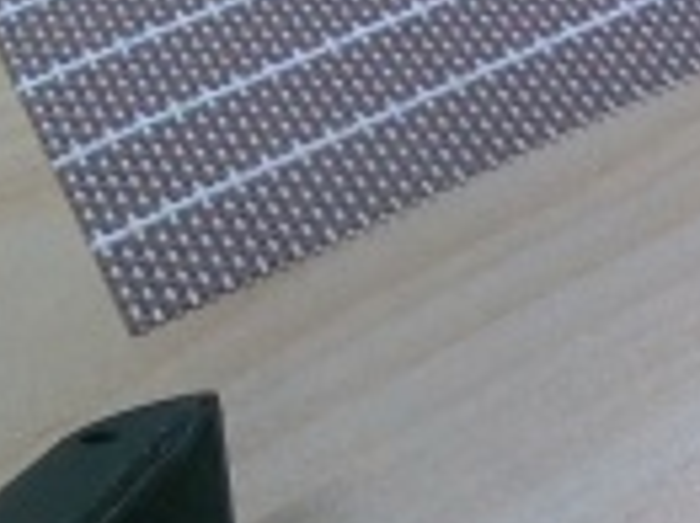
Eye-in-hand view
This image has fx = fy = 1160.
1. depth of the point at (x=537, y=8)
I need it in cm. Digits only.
14.2
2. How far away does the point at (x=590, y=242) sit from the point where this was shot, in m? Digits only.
0.122
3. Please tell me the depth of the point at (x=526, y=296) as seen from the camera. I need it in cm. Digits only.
11.9
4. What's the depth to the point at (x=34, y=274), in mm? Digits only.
131
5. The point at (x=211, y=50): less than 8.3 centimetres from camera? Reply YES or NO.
NO
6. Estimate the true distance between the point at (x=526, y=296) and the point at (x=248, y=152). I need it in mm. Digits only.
37
